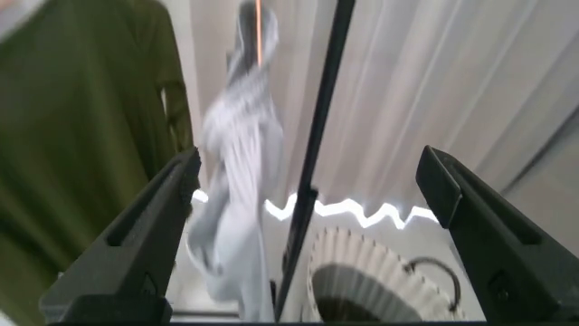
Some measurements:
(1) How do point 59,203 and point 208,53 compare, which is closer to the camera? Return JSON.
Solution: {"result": "point 59,203"}
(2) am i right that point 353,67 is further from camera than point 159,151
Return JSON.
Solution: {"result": true}
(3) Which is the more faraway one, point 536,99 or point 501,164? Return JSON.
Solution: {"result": "point 501,164"}
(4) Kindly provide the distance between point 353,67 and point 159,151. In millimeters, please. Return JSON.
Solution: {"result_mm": 753}
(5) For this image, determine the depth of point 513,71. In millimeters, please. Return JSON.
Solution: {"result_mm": 1058}
